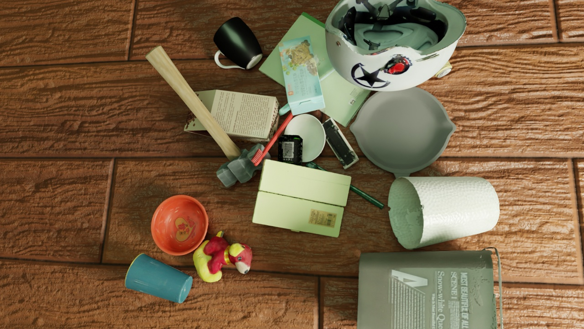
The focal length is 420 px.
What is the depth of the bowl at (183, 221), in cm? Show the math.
Opposite edges: (179, 194), (179, 255)
Actual size ≈ 13.3 cm
Size in the image = 255 - 194 = 61 px
Depth = focal length · actual size / size in the image = 420 · 13.3 / 61 = 91.6 cm
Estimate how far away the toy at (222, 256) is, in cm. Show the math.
Opposite edges: (192, 256), (252, 256)
Actual size ≈ 12.7 cm
Size in the image = 252 - 192 = 60 px
Depth = focal length · actual size / size in the image = 420 · 12.7 / 60 = 88.9 cm
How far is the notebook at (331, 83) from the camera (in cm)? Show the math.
Opposite edges: (280, 40), (365, 99)
Actual size ≈ 23.9 cm
Size in the image = √((365 - 280)² + (99 - 40)²) = 103 px
Depth = focal length · actual size / size in the image = 420 · 23.9 / 103 = 97.5 cm
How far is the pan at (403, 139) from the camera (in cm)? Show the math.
Opposite edges: (370, 160), (434, 96)
Actual size ≈ 19.1 cm
Size in the image = √((434 - 370)² + (160 - 96)²) = 91 px
Depth = focal length · actual size / size in the image = 420 · 19.1 / 91 = 88.2 cm
